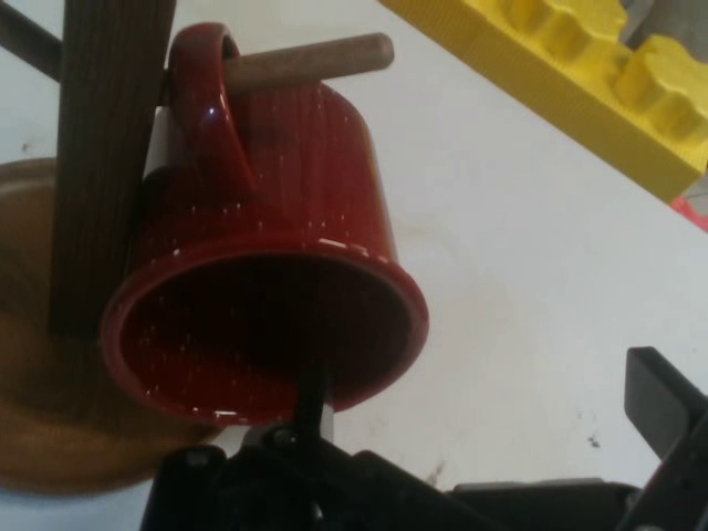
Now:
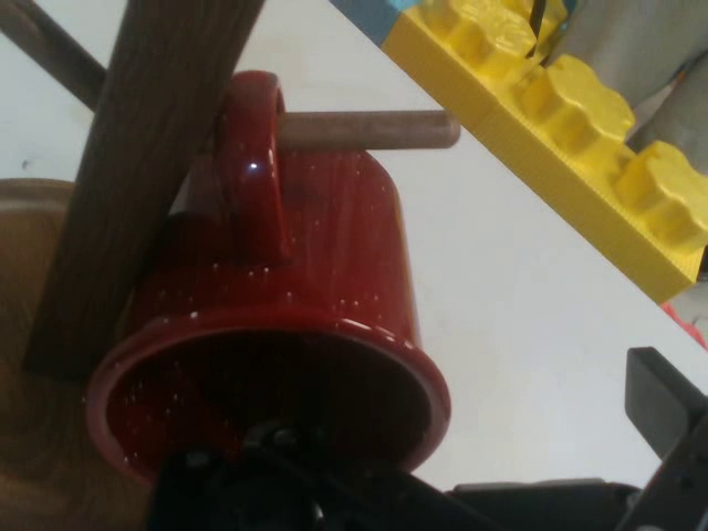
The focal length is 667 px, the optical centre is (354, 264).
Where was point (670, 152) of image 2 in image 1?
[667, 44]
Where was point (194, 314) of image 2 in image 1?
[176, 252]
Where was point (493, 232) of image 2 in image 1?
[485, 150]
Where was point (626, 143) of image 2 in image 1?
[624, 43]
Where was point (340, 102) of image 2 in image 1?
hidden
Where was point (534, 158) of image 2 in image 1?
[529, 72]
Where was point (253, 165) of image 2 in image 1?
[208, 111]
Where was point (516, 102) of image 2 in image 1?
[504, 16]
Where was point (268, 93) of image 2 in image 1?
[213, 42]
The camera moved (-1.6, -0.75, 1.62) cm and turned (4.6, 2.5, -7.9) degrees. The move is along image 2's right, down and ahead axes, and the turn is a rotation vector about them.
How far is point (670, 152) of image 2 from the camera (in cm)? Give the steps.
Match in image 1: (667, 44)
Lens distortion: small
With the camera's turn undone = (667, 44) rotated by (-4.6, -2.5, 7.9) degrees = (649, 146)
Disparity in x = 649 - 670 = -21 px
Pixels from centre = 649 - 354 = 295 px
Depth = (focal length · move right - pixels from centre · move ahead) / disparity = (667 · (-1.6) - 295 · 1.62) / (-21) = (-1067.2 - 477.9) / (-21) = -1545.1 / (-21) = 73.6 cm
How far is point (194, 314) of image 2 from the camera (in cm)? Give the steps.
Match in image 1: (176, 252)
Lens distortion: small
With the camera's turn undone = (176, 252) rotated by (-4.6, -2.5, 7.9) degrees = (144, 279)
Disparity in x = 144 - 194 = -50 px
Pixels from centre = 144 - 354 = -210 px
Depth = (focal length · move right - pixels from centre · move ahead) / disparity = (667 · (-1.6) - (-210) · 1.62) / (-50) = (-1067.2 - (-340.2)) / (-50) = -727 / (-50) = 14.5 cm
